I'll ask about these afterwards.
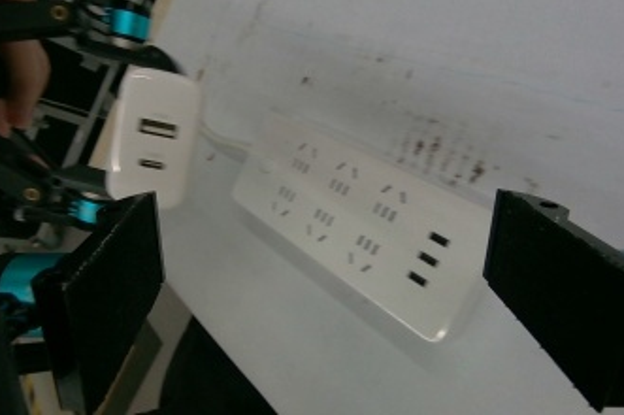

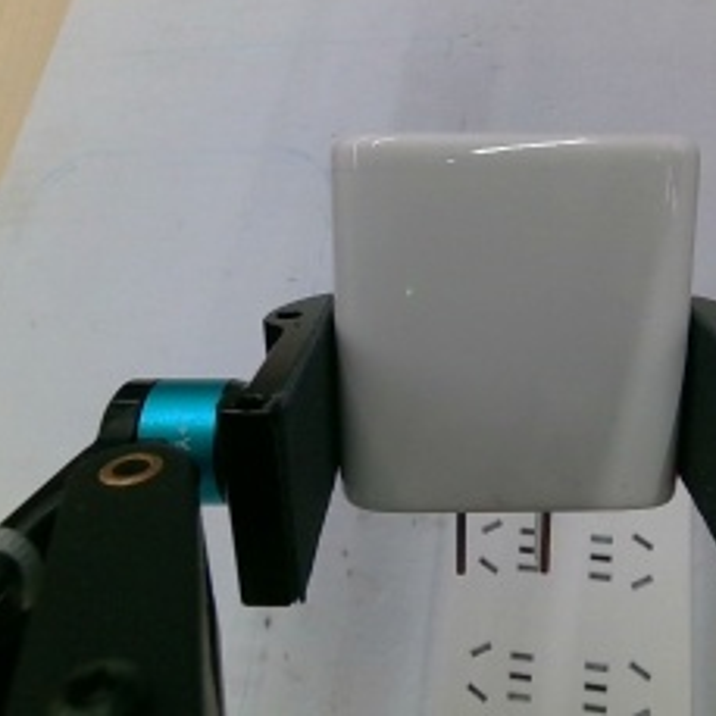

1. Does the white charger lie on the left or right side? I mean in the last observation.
right
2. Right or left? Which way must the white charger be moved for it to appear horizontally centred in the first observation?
right
